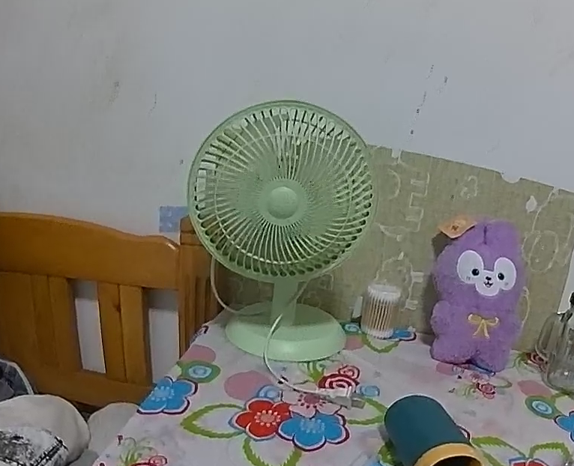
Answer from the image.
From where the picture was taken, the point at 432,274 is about 26.3 in away.
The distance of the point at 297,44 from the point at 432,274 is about 16.3 in.
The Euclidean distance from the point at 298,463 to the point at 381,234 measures 16.2 in.
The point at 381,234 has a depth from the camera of 28.2 in.
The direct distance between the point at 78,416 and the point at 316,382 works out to 15.8 in.
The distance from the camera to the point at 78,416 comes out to 25.3 in.
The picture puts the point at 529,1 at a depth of 23.7 in.
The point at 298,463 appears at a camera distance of 15.4 in.
